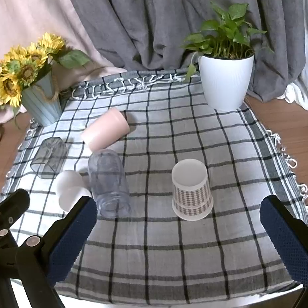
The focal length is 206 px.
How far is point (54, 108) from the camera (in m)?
0.57
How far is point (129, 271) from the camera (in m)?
0.27
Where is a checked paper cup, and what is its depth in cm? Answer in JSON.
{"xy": [192, 190], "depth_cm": 28.3}
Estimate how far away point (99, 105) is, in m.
0.62
